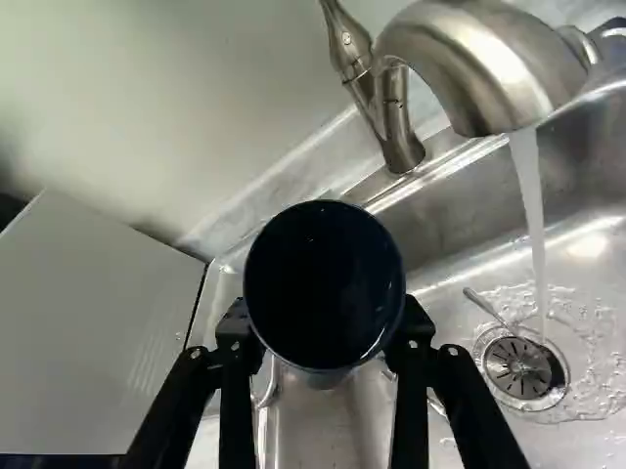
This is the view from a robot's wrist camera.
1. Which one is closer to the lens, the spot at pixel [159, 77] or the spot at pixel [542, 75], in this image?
The spot at pixel [542, 75]
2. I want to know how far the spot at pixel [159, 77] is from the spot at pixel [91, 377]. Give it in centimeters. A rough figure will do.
Around 43 cm
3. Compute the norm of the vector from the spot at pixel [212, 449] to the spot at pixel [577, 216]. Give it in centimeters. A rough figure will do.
Around 63 cm
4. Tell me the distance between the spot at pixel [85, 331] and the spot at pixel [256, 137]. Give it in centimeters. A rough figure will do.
Around 39 cm
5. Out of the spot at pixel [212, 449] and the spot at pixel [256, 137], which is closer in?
The spot at pixel [212, 449]
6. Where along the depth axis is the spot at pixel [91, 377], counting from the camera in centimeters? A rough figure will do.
Around 31 cm
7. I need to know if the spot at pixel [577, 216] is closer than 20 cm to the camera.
No
